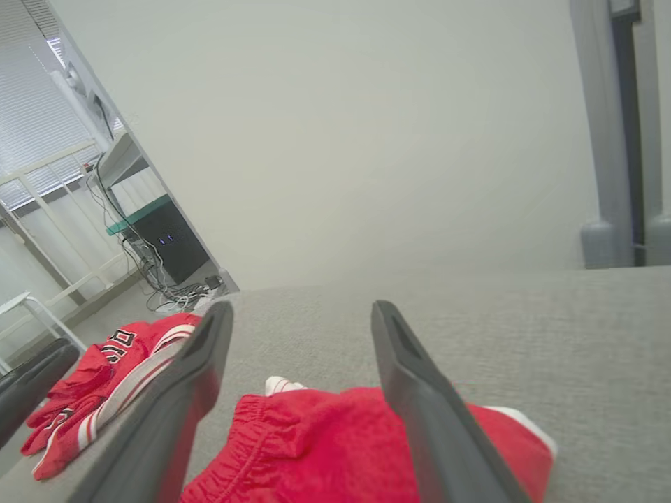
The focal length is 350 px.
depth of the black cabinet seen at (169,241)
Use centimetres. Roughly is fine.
About 202 cm from the camera.
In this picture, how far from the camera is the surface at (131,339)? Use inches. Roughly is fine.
17 in.
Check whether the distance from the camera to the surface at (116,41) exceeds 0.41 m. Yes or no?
Yes.
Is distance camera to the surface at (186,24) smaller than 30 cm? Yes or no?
No.
